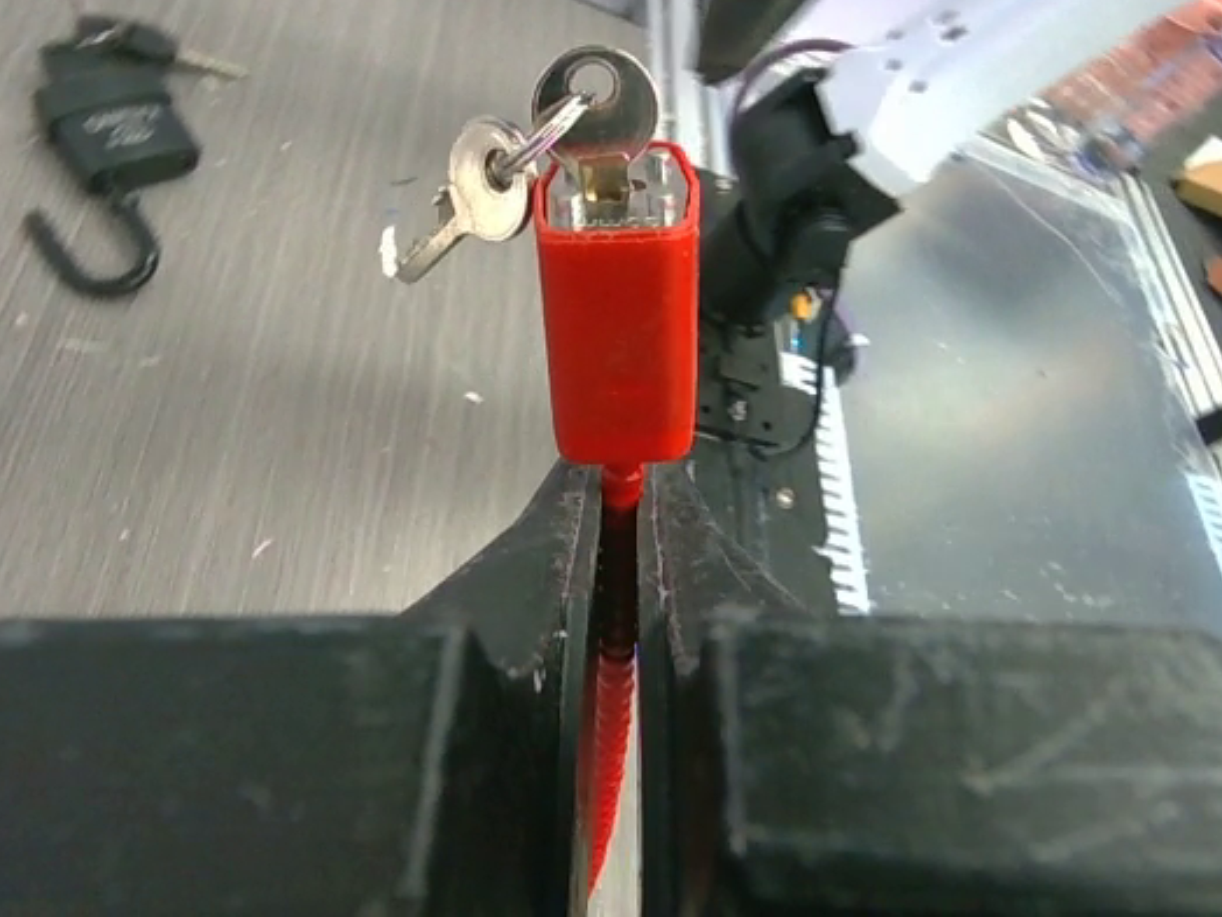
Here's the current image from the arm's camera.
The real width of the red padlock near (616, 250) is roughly 1.7 centimeters.
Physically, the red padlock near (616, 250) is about 3.5 centimeters in length.
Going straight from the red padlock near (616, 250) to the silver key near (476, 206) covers 2.5 centimeters.
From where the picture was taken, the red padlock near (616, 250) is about 9.6 centimeters away.
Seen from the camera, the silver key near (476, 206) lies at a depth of 11.2 centimeters.
